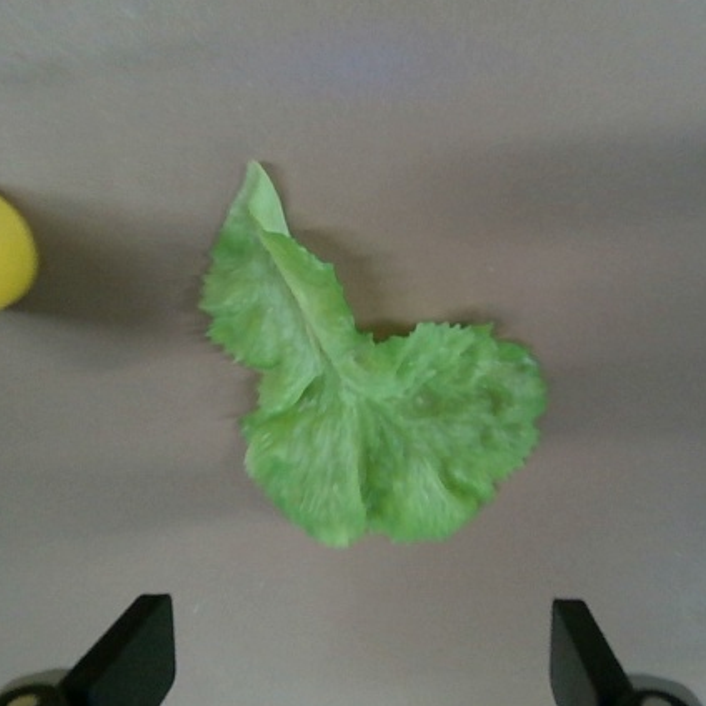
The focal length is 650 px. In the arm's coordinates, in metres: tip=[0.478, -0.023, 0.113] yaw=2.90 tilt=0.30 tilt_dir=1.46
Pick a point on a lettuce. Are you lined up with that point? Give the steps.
Lettuce: pixel (373, 428)
Spot straight below the gripper: (370, 421)
Error right in the picture ≈ 0.001 m
Error up in the picture ≈ -0.004 m
Picture right, in the arm's axes = (cos(yaw), sin(yaw)) = (cos(2.90), sin(2.90)) = (-0.971, 0.239)
Picture up, in the arm's axes = (-sin(yaw), cos(yaw)) = (-0.239, -0.971)
Move = error right × picture right + error up × picture up = 0.001 × (-0.971, 0.239) + (-0.004) × (-0.239, -0.971) = (0.000, 0.004) m
Goal = tip + move = (0.478, -0.023) + (0.000, 0.004) = (0.478, -0.019) m
Length of the move = √(0.000² + 0.004²) = 0.004 m
Lined up (within 0.02 m)? 0.004 < 0.02, so yes
